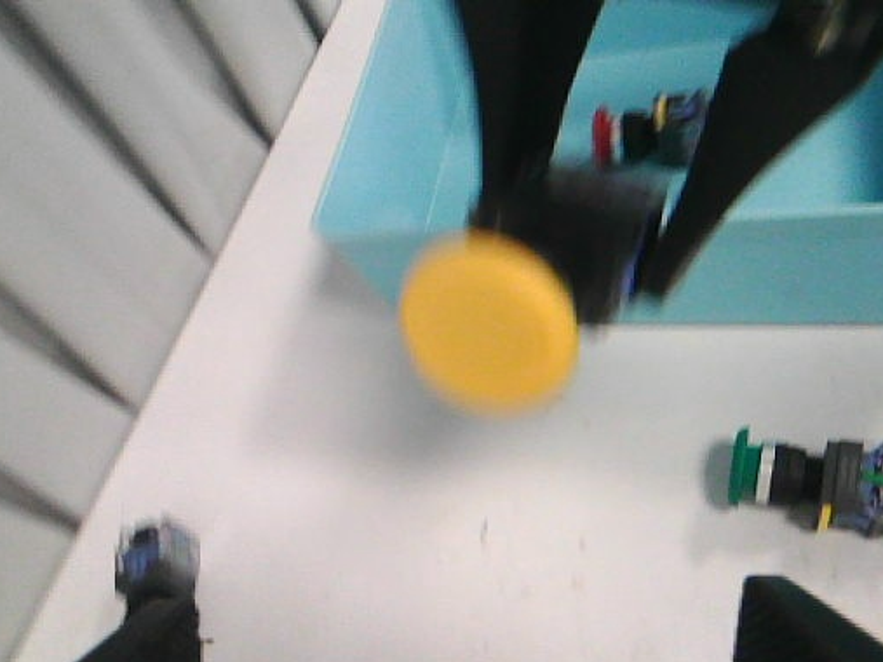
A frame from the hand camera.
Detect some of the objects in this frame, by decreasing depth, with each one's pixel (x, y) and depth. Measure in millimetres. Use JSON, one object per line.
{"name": "black plastic part", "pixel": [674, 145], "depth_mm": 471}
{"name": "black plastic part", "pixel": [147, 535], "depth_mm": 439}
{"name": "black plastic part", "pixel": [164, 579], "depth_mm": 429}
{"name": "black plastic part", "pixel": [795, 479], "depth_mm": 362}
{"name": "black plastic part", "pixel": [842, 459], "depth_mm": 356}
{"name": "black plastic part", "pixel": [596, 230], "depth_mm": 190}

